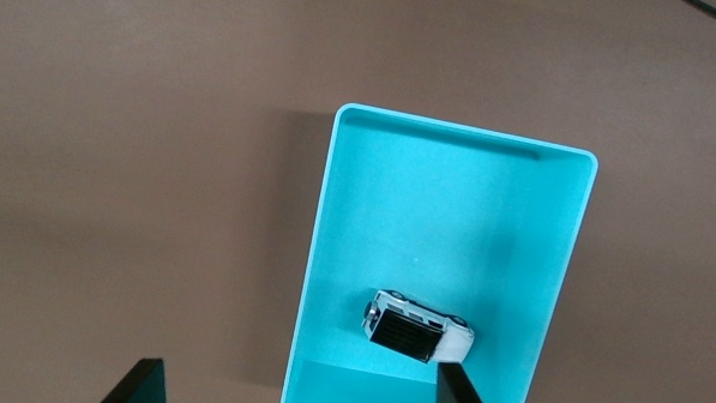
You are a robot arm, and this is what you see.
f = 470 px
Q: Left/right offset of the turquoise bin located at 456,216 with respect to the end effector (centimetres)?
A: right 14.9 cm
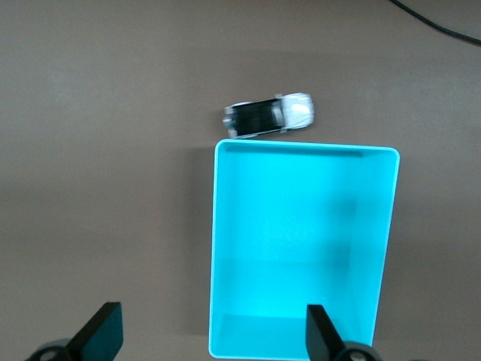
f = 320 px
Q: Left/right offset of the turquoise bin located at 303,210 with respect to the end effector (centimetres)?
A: right 12.1 cm
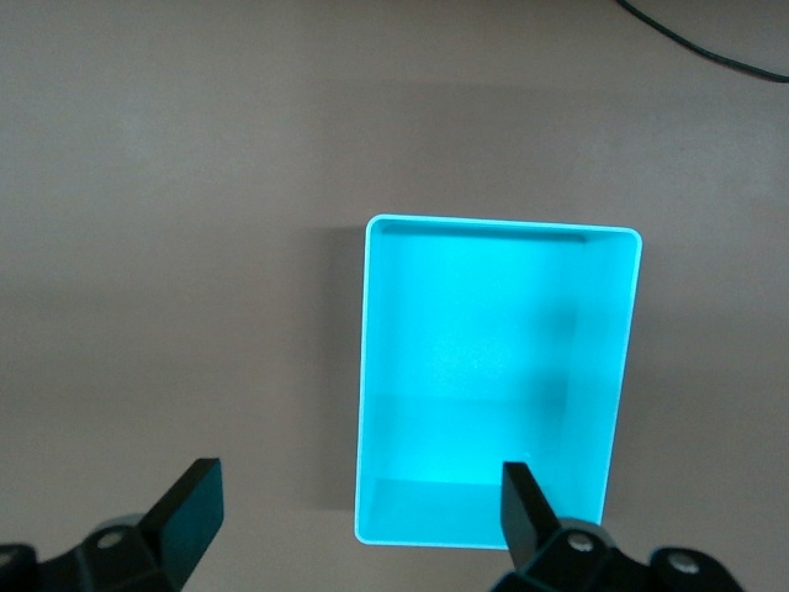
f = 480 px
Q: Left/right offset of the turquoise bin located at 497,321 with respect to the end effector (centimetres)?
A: right 12.2 cm
